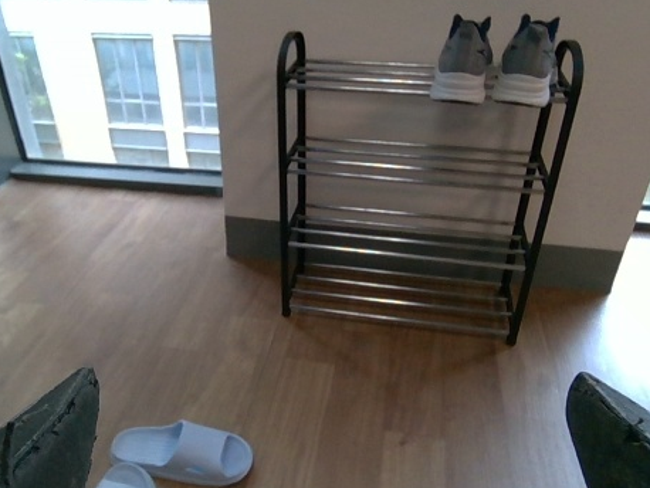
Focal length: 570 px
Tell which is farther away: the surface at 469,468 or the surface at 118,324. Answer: surface at 118,324
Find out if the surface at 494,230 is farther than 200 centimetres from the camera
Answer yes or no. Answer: no
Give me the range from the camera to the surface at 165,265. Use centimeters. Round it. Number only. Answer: 127
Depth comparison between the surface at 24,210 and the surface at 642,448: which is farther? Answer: surface at 24,210
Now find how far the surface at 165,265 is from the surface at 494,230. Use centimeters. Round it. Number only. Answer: 72
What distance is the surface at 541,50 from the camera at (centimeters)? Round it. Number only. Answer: 79
